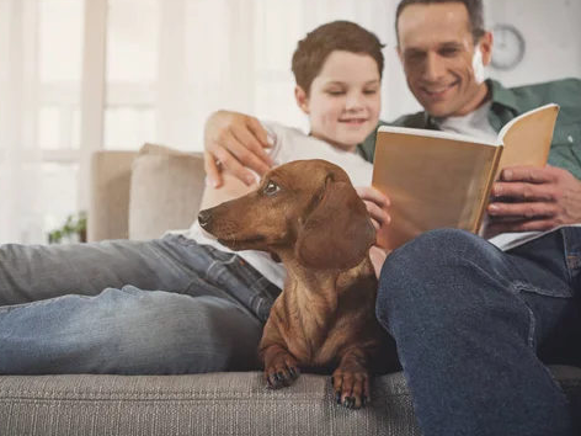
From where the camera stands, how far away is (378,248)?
1.10 metres

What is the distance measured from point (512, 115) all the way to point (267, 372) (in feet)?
3.07

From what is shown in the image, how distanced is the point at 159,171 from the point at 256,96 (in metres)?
0.82

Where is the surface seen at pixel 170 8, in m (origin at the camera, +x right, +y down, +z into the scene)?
(-0.49, -0.86, 2.40)

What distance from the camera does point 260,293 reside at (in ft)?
3.57

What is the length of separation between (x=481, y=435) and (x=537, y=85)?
3.80ft

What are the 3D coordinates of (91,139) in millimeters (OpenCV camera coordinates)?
(-867, -341, 2571)

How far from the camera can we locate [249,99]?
233 cm

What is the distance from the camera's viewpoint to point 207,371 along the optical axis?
89cm

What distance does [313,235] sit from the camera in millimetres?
801

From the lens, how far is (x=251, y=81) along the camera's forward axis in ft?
7.69

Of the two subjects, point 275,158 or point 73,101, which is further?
point 73,101

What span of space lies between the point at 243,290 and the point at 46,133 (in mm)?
1855

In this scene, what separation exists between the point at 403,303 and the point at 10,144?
2.22 m

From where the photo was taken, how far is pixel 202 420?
753mm

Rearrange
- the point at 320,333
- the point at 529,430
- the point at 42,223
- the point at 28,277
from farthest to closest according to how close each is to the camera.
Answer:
the point at 42,223 > the point at 28,277 > the point at 320,333 > the point at 529,430

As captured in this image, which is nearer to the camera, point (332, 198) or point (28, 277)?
point (332, 198)

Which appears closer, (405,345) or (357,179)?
(405,345)

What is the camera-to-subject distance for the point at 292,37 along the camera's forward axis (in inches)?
91.3

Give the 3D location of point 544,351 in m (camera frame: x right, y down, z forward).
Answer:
(0.37, 0.19, 0.86)

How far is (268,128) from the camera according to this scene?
129 centimetres

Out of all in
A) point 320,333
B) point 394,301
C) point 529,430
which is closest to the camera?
point 529,430

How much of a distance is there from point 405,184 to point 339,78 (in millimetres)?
484
